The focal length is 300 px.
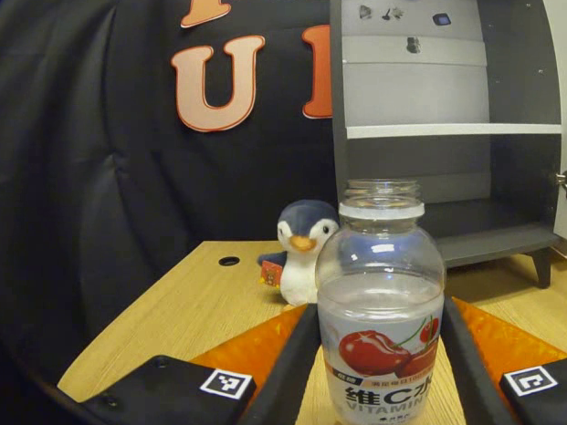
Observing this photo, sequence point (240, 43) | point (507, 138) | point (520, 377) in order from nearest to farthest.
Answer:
point (520, 377) → point (507, 138) → point (240, 43)

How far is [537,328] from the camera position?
0.29m

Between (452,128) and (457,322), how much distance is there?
30.0cm

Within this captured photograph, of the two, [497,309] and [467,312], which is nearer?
[467,312]

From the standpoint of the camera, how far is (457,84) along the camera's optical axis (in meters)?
0.52

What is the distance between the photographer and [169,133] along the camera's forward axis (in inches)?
35.54

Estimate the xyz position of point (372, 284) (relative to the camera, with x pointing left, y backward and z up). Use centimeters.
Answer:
(-3.4, -11.4, -3.4)

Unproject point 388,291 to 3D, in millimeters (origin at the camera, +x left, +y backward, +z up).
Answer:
(-40, -111, -37)

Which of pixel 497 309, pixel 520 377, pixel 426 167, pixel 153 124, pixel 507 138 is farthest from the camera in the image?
pixel 153 124

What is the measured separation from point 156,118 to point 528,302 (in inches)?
44.86

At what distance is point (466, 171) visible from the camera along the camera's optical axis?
22.34 inches

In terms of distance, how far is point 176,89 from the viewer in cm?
84.2

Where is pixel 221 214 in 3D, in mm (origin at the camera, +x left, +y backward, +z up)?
(203, -944, -12)

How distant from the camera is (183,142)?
898mm

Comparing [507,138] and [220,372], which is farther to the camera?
[507,138]

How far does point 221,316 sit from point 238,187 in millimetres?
472

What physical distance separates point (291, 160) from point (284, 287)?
17.74 inches

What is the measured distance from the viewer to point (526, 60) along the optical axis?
0.33 meters

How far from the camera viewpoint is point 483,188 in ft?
1.87

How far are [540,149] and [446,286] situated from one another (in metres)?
0.34

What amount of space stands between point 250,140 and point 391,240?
77.6cm

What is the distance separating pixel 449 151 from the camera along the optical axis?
55.9cm

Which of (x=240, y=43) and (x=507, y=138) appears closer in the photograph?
(x=507, y=138)
